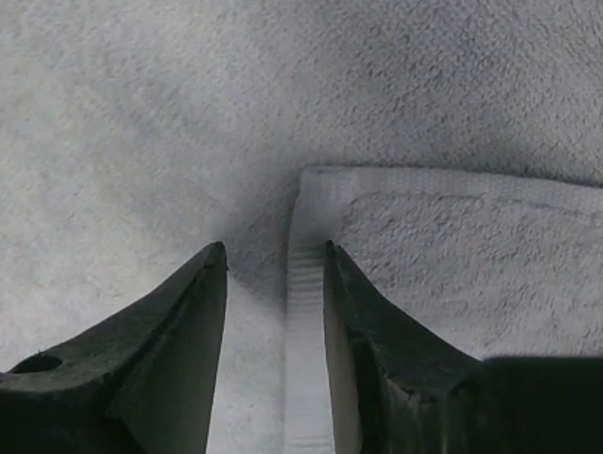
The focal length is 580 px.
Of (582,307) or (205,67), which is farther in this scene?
(582,307)

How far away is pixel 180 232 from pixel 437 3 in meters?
0.084

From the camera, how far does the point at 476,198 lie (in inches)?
5.72

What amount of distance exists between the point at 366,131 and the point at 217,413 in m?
0.121

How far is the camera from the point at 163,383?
88 mm

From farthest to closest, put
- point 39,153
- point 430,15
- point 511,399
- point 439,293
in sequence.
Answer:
point 439,293 > point 39,153 > point 430,15 > point 511,399

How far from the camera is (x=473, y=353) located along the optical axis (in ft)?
0.608

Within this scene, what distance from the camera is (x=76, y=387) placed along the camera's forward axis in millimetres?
61

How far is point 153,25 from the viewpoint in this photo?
4.60 inches

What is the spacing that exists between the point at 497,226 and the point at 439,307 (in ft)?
0.107

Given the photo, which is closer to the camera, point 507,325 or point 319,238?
point 319,238

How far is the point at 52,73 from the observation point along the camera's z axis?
0.123 meters

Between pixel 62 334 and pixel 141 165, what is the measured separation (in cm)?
7.1

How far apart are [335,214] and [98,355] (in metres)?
0.080

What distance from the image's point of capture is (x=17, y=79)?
12.4 cm

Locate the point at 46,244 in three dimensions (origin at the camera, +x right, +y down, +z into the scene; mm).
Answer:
(-68, 5, 155)

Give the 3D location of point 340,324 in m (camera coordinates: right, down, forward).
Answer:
(0.007, 0.018, 0.108)

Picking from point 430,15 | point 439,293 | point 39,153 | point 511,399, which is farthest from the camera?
point 439,293

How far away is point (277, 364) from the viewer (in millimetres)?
189

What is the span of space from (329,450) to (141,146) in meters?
0.141

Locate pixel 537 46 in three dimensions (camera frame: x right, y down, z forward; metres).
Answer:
(0.049, -0.038, 0.120)

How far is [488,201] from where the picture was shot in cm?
14.6

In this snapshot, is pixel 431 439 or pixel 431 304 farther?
pixel 431 304
